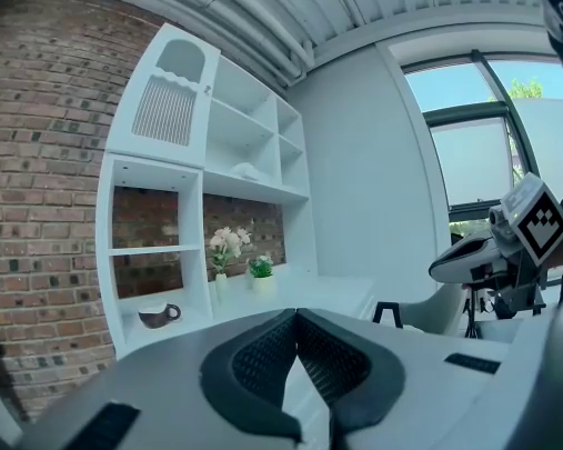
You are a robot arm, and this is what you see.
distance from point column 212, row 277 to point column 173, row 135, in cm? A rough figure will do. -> 67 centimetres
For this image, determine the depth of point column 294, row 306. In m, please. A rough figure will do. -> 0.58 metres
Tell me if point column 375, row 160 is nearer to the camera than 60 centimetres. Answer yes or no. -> No
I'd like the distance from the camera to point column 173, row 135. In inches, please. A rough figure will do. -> 18 inches
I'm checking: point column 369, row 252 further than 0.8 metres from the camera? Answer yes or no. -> Yes
